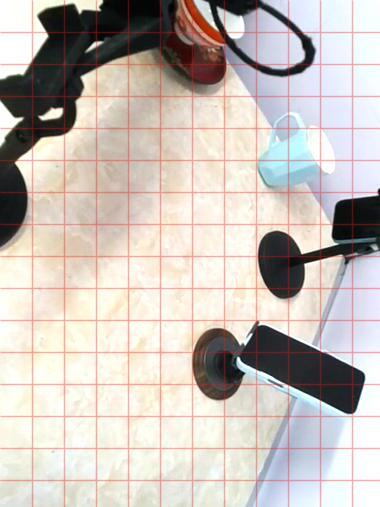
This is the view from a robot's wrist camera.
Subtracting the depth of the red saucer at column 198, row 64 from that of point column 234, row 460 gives -12.8 centimetres.
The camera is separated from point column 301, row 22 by 69.0 centimetres.
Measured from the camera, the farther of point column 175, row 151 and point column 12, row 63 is point column 175, row 151.
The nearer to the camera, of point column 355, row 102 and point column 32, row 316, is point column 32, row 316.
